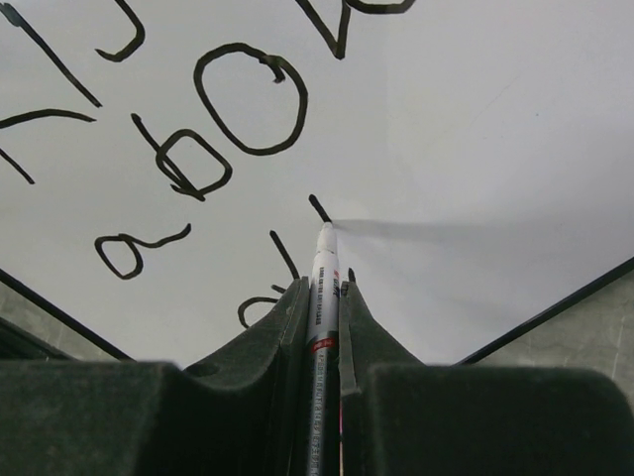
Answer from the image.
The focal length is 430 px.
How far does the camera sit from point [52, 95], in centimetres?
Looks like 17.2 cm.
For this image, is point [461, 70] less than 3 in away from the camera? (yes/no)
no
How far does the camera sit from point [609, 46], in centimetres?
Point [609, 46] sits about 14.9 cm away.
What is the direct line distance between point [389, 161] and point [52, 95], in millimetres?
It comes to 135 mm.
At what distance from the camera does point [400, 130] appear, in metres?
It's about 0.169 m away.
